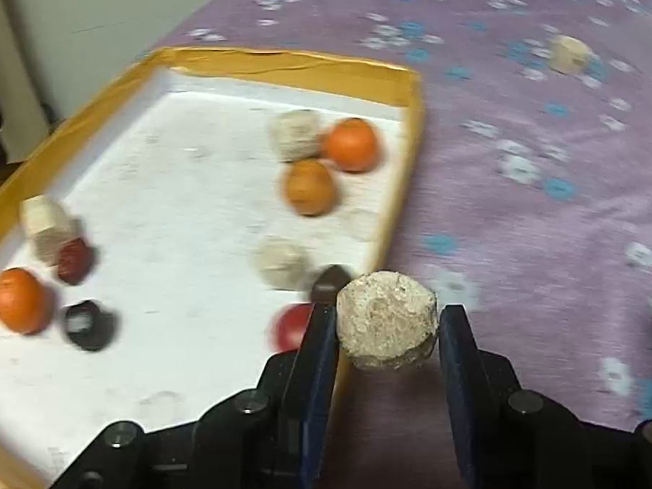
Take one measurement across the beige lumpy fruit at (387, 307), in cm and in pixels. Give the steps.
Real size ≈ 2.8 cm
Endpoints: (387, 270), (387, 368)
Apparent size = 368 - 270 = 98 px
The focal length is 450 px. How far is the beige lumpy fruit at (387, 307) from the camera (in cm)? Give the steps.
Depth = focal length · real size / apparent size = 450 · 2.8 / 98 = 12.9 cm
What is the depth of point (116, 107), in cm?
28.3
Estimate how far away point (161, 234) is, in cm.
22.9
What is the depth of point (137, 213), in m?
0.239
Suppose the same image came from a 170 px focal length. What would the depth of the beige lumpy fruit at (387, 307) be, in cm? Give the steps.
Depth = focal length · real size / apparent size = 170 · 2.8 / 98 = 4.9 cm
